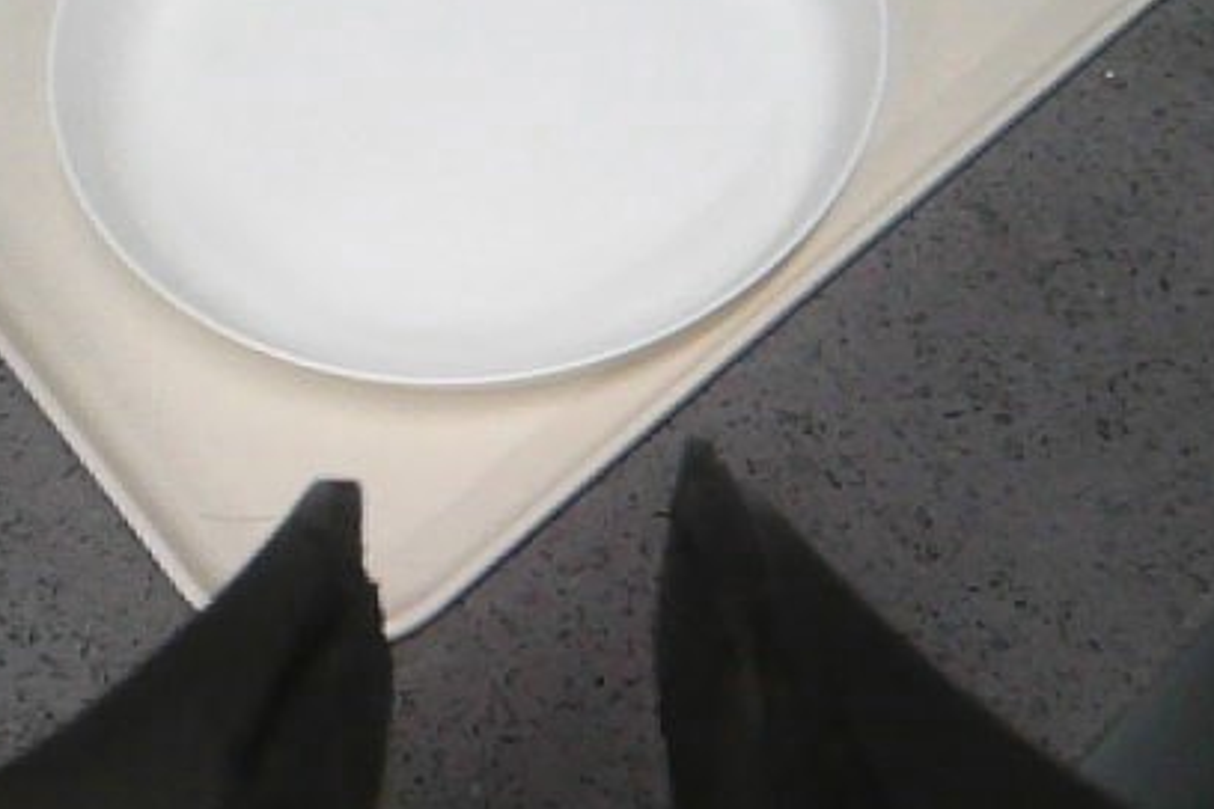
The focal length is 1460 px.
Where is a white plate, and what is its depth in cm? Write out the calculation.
Pixel: (468, 49)
Endpoints: (52, 56), (885, 56)
Size in the image = 885 - 52 = 833 px
Actual size ≈ 18.3 cm
Distance = focal length * actual size / size in the image = 1460 * 18.3 / 833 = 32.1 cm
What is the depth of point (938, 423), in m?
0.290
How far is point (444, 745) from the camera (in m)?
0.261
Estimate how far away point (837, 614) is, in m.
0.096
